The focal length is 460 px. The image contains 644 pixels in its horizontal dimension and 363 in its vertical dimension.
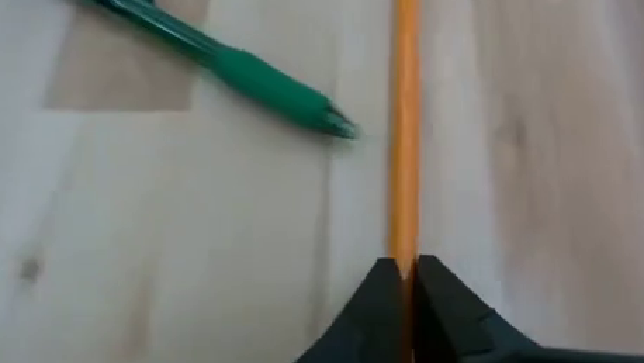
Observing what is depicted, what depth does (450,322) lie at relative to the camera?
69mm

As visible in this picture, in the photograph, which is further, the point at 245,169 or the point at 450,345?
the point at 245,169

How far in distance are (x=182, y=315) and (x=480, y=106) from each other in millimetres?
92

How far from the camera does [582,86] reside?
4.72 inches

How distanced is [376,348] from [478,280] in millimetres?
50

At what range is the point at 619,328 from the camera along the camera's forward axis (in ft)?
0.316

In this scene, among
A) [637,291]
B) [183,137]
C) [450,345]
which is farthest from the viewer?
[183,137]

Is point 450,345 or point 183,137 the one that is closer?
point 450,345

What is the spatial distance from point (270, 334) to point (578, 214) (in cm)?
7.9

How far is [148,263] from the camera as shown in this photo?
0.369ft

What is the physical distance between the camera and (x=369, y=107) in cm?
12.3

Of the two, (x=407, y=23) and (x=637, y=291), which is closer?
(x=637, y=291)

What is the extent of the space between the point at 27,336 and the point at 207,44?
0.277ft

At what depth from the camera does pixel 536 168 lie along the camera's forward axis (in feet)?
0.369

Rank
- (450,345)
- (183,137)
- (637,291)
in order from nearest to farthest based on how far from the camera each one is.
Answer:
(450,345)
(637,291)
(183,137)

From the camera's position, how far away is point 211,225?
0.115 meters

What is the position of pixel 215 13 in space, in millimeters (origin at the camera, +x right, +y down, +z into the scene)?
(-32, -50, 140)

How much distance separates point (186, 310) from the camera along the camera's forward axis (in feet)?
0.351

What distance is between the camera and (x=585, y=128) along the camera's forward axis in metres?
0.115

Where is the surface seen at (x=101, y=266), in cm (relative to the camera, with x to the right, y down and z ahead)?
(-5.4, 2.1, 11.3)

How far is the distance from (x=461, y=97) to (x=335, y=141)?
36 millimetres

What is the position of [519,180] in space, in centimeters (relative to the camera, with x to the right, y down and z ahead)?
(5.0, 0.0, 11.2)
